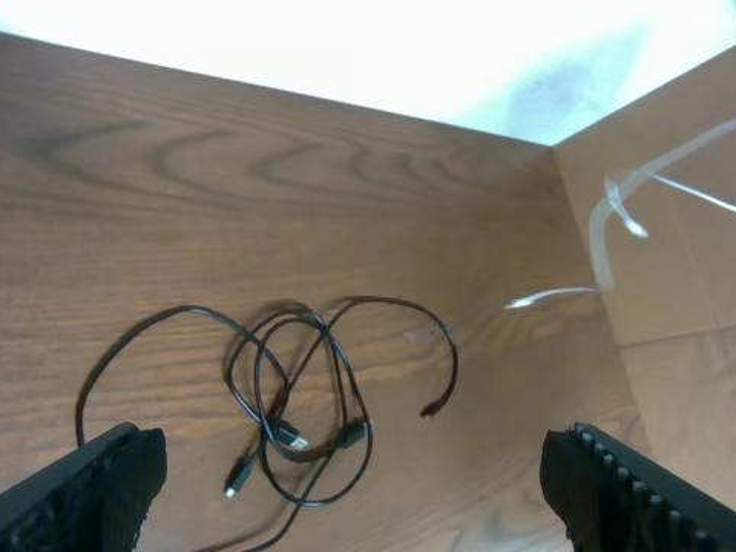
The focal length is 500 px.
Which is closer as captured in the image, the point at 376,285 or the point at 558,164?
the point at 376,285

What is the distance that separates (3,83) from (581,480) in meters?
0.477

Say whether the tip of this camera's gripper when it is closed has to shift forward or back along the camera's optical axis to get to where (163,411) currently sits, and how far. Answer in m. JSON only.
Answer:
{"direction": "forward", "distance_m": 0.295}

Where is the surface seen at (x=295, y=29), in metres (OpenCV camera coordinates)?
(-0.072, -0.242, 0.486)

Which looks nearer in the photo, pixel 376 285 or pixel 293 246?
pixel 293 246

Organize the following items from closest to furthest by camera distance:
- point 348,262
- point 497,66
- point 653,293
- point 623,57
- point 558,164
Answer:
point 348,262, point 497,66, point 623,57, point 653,293, point 558,164

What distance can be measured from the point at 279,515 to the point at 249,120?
39.1 centimetres

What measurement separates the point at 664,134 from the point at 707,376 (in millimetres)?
409

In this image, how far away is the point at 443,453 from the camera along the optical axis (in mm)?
572

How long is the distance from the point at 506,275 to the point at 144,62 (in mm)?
554

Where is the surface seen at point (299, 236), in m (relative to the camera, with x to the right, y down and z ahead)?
(-0.073, -0.042, 0.529)

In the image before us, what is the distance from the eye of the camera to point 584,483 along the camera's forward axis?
3.35 inches

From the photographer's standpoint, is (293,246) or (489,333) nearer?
(293,246)

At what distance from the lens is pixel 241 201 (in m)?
0.494

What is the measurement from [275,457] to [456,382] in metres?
0.265

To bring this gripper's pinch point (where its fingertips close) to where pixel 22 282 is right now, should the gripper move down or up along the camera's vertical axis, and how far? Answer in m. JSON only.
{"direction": "up", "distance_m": 0.029}

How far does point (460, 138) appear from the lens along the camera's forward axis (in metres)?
0.791

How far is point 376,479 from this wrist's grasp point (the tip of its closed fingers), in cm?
44.1

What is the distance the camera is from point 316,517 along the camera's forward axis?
448mm

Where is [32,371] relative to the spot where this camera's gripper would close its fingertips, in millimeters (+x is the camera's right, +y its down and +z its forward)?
(-232, 33, 246)

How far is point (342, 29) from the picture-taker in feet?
1.654

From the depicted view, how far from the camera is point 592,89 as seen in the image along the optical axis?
2.616 feet

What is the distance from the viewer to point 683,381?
33.56 inches

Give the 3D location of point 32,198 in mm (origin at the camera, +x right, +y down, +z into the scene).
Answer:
(-257, -59, 373)

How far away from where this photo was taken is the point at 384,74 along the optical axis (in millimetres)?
601

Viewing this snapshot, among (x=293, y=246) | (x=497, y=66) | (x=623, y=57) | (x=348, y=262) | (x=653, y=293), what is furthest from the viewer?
(x=653, y=293)

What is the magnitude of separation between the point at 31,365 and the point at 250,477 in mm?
191
